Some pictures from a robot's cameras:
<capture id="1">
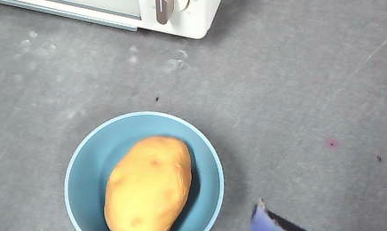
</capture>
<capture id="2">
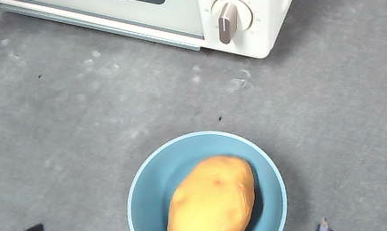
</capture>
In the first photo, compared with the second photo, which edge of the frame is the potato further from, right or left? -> Right.
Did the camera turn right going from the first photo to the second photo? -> No.
